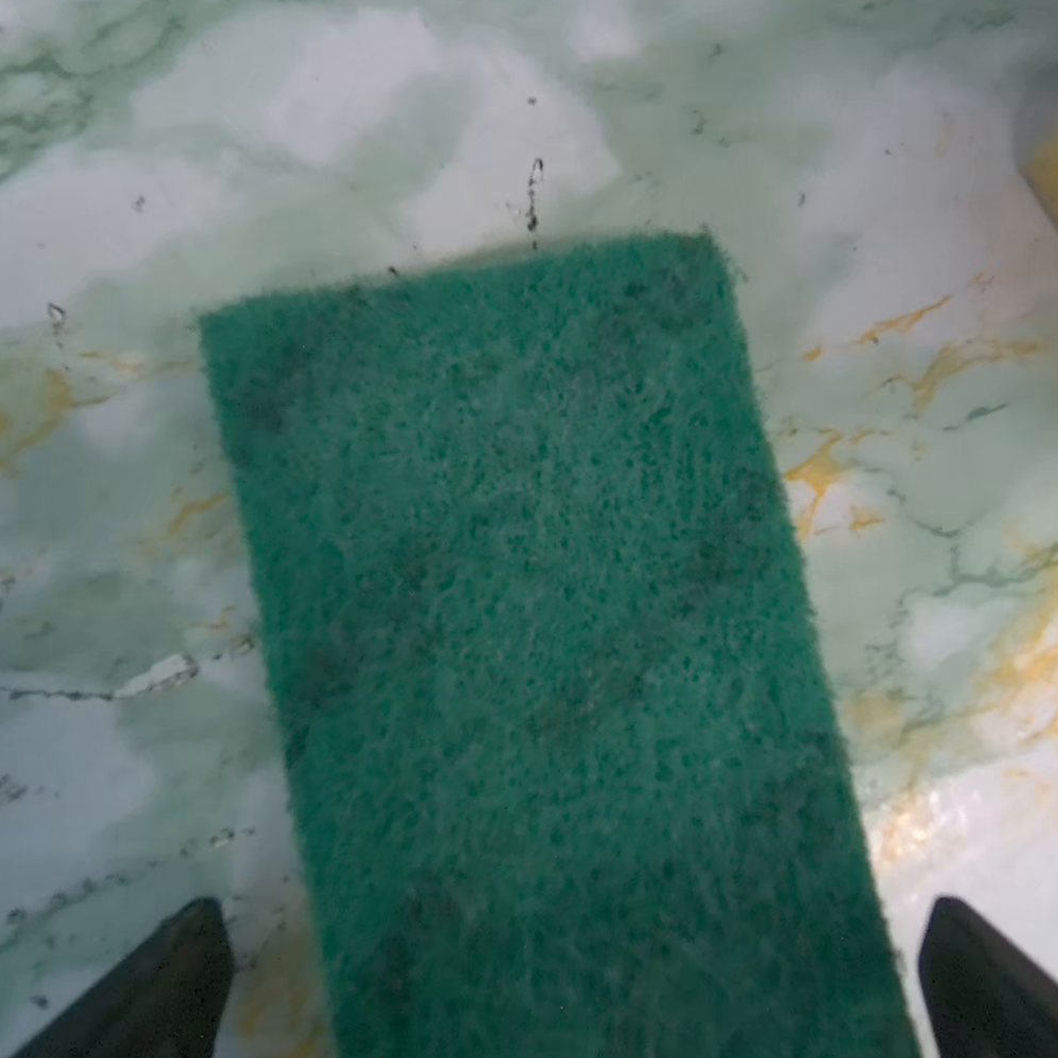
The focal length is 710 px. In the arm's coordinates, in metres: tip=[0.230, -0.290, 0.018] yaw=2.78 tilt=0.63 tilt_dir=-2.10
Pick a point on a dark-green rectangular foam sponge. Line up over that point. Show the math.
Dark-green rectangular foam sponge: pixel (622, 1016)
Where the gripper would land: (564, 938)
Gap right in the image: about 0.006 m
Gap up in the image: about -0.005 m
Image right, in the arm's axes = (cos(yaw), sin(yaw)) = (cos(2.78), sin(2.78)) = (-0.935, 0.354)
Image up, in the arm's axes = (-sin(yaw), cos(yaw)) = (-0.354, -0.935)
Move = gap right * image right + gap up * image up = 0.006 * (-0.935, 0.354) + (-0.005) * (-0.354, -0.935) = (-0.004, 0.007) m
Target = tip + move = (0.230, -0.290) + (-0.004, 0.007) = (0.226, -0.283) m
Distance to move = sqrt((-0.004)^2 + 0.007^2) = 0.008 m
Lined up to begin with (within 0.02 m)? 0.008 < 0.02, so yes
